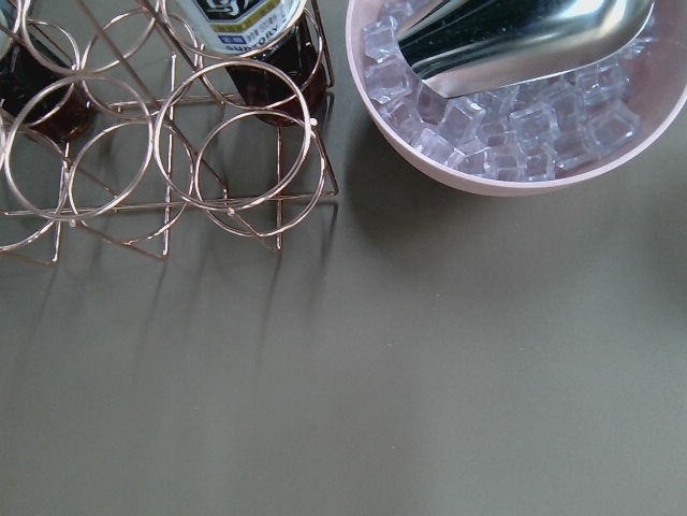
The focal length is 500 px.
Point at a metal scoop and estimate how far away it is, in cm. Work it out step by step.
Pixel: (466, 47)
Edges: (400, 48), (619, 48)
Span in pixels = 619 - 400 = 219 px
Actual span ≈ 12.4 cm
Distance = focal length × actual span / span in pixels = 500 × 12.4 / 219 = 28.3 cm
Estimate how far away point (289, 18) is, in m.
0.277
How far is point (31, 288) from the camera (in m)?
0.390
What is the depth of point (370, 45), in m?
0.316
